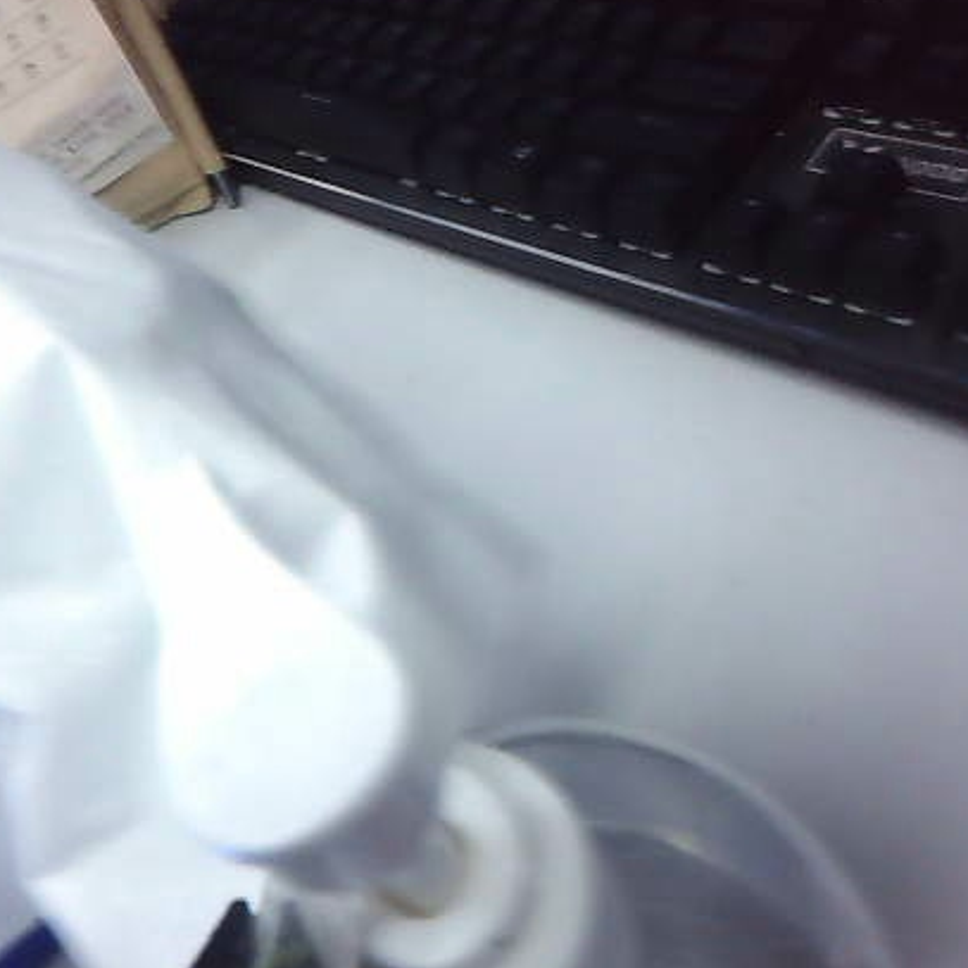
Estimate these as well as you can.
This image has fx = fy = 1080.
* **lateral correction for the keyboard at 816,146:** right
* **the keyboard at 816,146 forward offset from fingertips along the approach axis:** 226 millimetres
